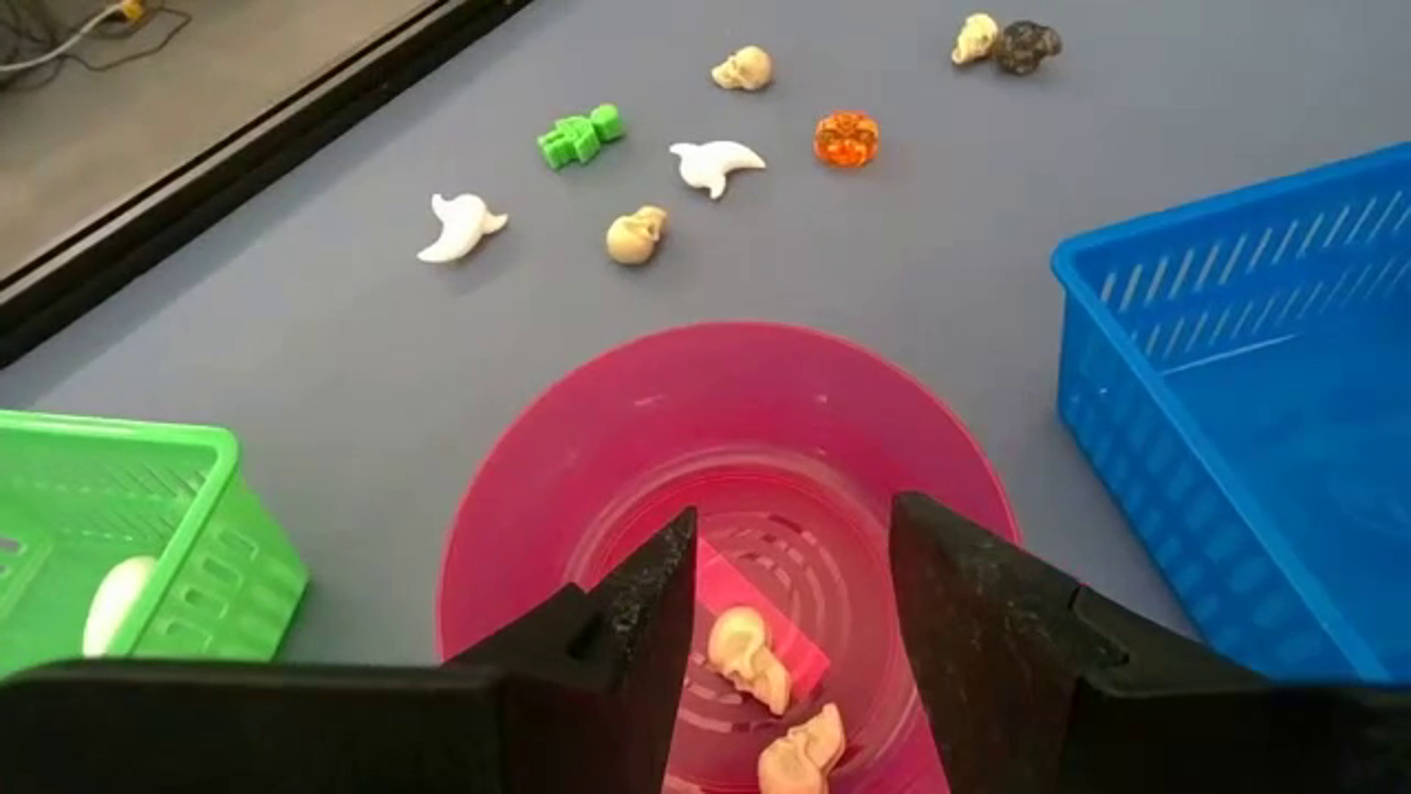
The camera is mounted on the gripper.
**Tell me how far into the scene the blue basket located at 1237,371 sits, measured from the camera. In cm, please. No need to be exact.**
20 centimetres or so.

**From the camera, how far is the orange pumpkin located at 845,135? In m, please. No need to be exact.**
Roughly 0.27 metres.

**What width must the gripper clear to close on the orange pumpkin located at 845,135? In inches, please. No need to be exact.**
That'd be about 1 inch.

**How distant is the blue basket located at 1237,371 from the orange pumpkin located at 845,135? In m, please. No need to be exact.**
It comes to 0.15 metres.

